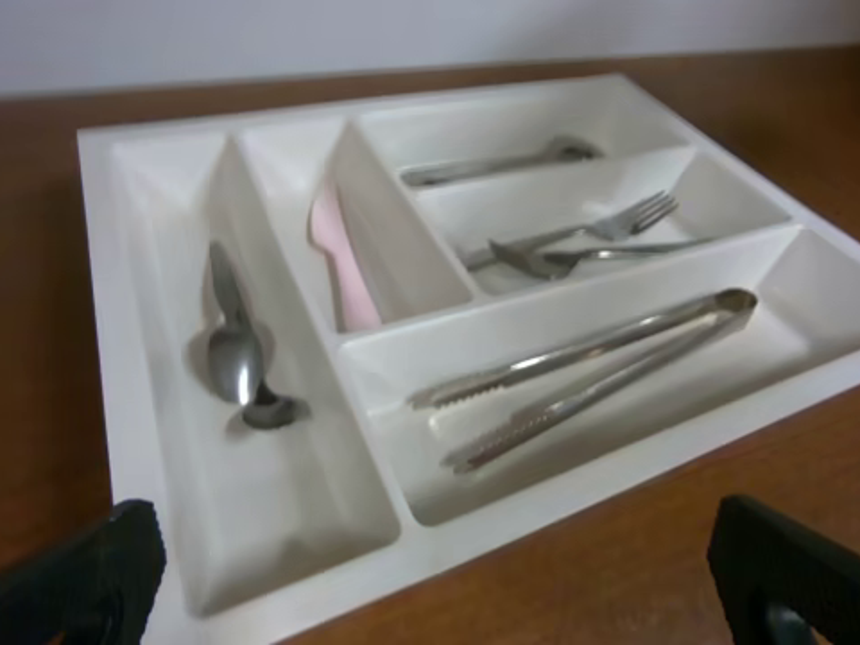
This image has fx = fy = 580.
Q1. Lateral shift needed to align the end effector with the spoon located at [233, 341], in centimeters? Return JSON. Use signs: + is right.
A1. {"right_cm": -10.6}

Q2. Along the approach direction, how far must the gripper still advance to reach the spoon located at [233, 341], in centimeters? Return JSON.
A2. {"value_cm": 19.3}

